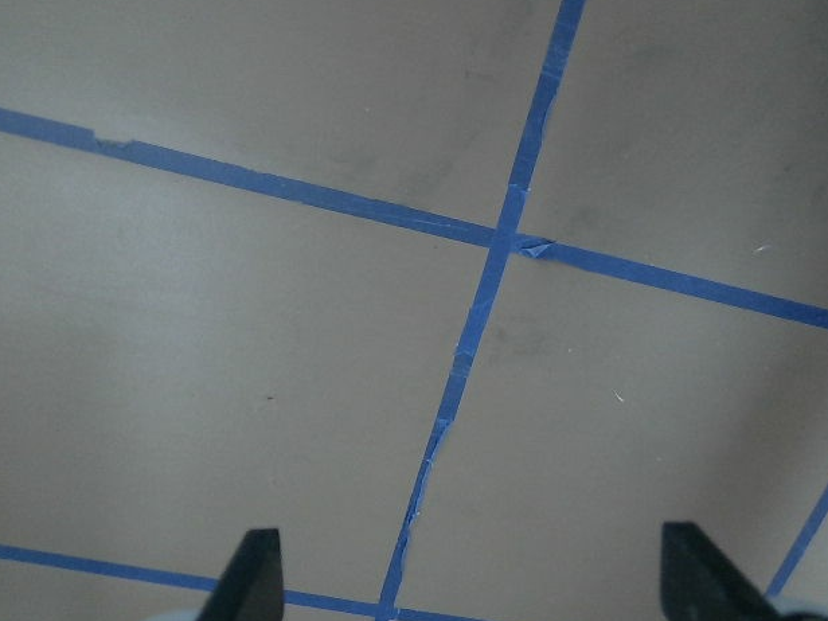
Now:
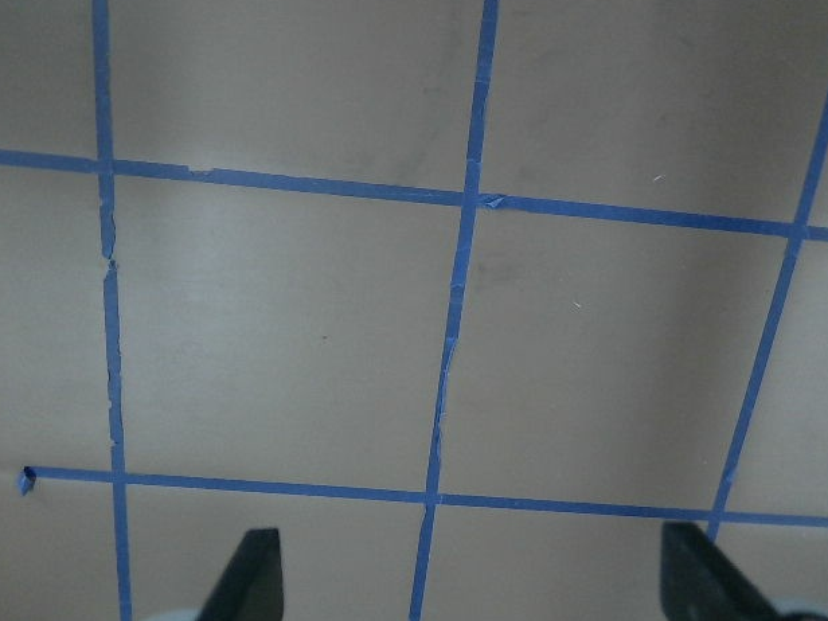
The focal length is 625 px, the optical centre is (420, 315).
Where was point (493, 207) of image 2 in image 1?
[533, 256]
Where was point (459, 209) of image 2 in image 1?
[485, 250]
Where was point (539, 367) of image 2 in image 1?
[554, 470]
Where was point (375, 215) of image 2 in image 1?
[365, 243]
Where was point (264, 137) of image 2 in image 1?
[215, 105]
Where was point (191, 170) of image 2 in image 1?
[98, 137]
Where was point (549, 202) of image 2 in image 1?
[610, 259]
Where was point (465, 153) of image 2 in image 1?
[508, 175]
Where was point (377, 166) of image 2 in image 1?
[378, 173]
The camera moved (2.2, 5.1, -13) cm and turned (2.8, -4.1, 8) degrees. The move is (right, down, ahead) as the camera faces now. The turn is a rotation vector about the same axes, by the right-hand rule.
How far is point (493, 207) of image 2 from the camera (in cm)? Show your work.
Same point in image 1: (533, 256)
Lens distortion: small
With the camera's turn undone = (533, 256) rotated by (-2.8, 4.1, -8) degrees = (572, 268)
Disparity in x = 572 - 493 = 79 px
Pixels from centre = 572 - 420 = 152 px
Depth = (focal length * move right - pixels from centre * move ahead) / disparity = (625 * 2.2 - 152 * (-13)) / 79 = (1375 - (-1976)) / 79 = 3351 / 79 = 42.4 cm
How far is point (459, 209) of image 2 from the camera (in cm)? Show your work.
Same point in image 1: (485, 250)
Lens distortion: small
With the camera's turn undone = (485, 250) rotated by (-2.8, 4.1, -8) degrees = (522, 269)
Disparity in x = 522 - 459 = 63 px
Pixels from centre = 522 - 420 = 102 px
Depth = (focal length * move right - pixels from centre * move ahead) / disparity = (625 * 2.2 - 102 * (-13)) / 63 = (1375 - (-1326)) / 63 = 2701 / 63 = 42.9 cm
